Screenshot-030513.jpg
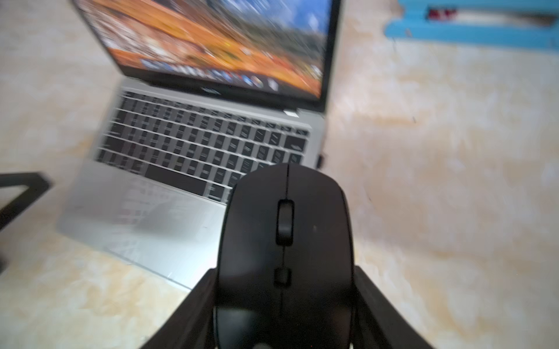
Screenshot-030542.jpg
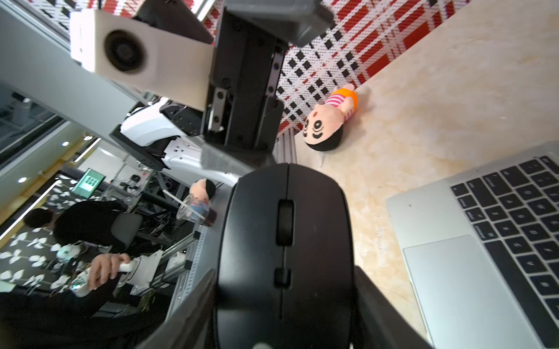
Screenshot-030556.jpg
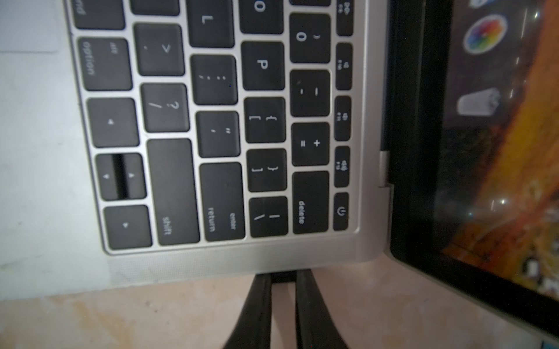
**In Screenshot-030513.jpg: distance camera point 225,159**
9.4 inches

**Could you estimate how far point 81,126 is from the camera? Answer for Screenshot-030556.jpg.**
2.8 inches

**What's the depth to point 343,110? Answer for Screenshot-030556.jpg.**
3.2 inches

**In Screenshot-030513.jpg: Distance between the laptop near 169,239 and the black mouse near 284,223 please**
8.1 inches

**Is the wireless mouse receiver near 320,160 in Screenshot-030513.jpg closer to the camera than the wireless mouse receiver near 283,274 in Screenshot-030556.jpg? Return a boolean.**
false

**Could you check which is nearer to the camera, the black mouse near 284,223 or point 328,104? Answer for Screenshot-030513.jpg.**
the black mouse near 284,223

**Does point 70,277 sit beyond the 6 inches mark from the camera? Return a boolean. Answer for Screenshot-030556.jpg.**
false

